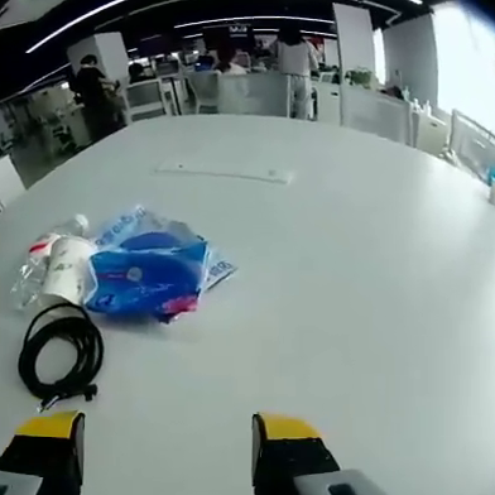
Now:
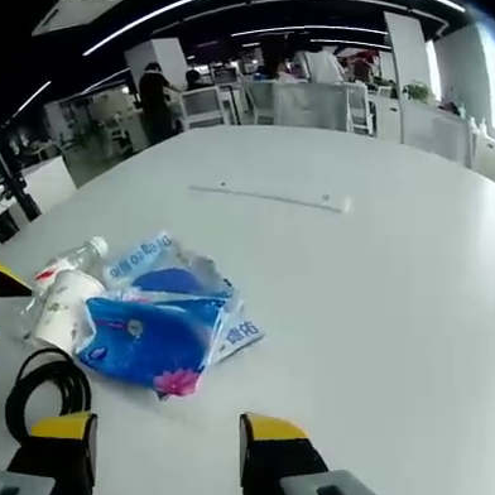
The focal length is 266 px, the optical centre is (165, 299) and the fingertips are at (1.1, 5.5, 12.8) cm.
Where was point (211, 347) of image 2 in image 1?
[203, 277]
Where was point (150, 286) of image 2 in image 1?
[136, 246]
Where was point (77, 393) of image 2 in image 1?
[89, 341]
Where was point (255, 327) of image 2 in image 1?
[229, 264]
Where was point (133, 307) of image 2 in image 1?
[132, 256]
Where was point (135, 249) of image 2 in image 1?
[116, 221]
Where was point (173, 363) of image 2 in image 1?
[173, 293]
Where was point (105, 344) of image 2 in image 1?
[108, 292]
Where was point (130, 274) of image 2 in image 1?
[114, 241]
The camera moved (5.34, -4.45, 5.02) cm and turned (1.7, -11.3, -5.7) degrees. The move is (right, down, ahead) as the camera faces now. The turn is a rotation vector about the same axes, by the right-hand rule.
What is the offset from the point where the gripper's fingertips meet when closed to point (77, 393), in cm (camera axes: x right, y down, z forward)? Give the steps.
Same point in image 1: (89, 341)
Lens distortion: too large to triangulate
Estimated depth ≈ 23.0 cm
Right of the camera ≈ -8.2 cm
Down from the camera ≈ 8.8 cm
From the fingertips = (right, down, depth) − fingertips = (-8.2, 8.8, 23.0) − (1.1, 5.5, 12.8) = (-9.3, 3.3, 10.2) cm
If I closed now, would that point be between the fingertips? no
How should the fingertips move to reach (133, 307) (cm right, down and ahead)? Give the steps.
Same point in image 1: (132, 256)
Lens distortion: small
Corrected for the turn = (132, 256) rotated by (-1.7, 11.3, 5.7) degrees = (189, 264)
Shift in x = 189 − 133 = 56 px
Pixels from centre = 189 − 165 = 24 px
Depth = (focal length × move right − pixels from centre × move ahead) ÷ shift = (266 × 5.34 − 24 × 5.02) ÷ 56 = (1420.44 − 120.48) ÷ 56 = 1299.96 ÷ 56 = 23.2 cm
Right of the camera = (x − centre x) × depth ÷ focal length = (133 − 165) × 23.2 ÷ 266 = -2.8 cm
Down from the camera = (y − centre y) × depth ÷ focal length = (307 − 299) × 23.2 ÷ 266 = 0.7 cm
From the fingertips = (right, down, depth) − fingertips = (-2.8, 0.7, 23.2) − (1.1, 5.5, 12.8) = (-3.9, -4.8, 10.4) cm
If I closed now, would that point be between the fingertips? no
